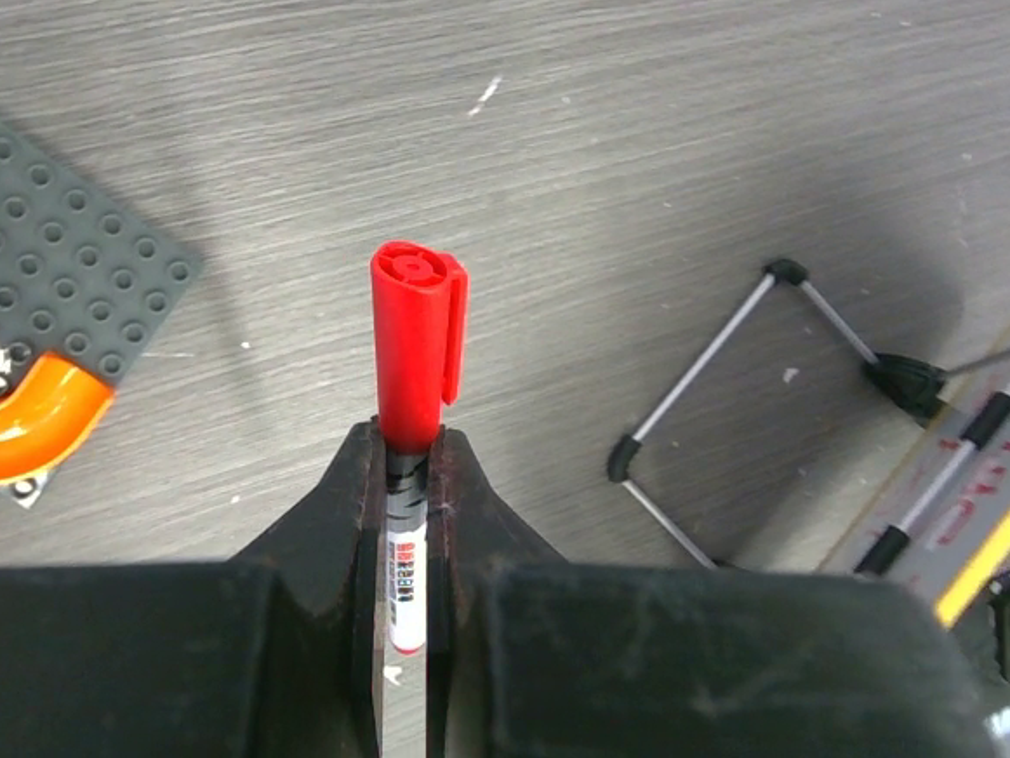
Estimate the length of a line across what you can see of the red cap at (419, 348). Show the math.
True size ≈ 1.4 cm
Endpoints: (376, 348), (461, 348)
Apparent size = 461 - 376 = 85 px
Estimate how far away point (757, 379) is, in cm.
42.6
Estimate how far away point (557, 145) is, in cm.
36.6
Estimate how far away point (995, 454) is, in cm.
29.2
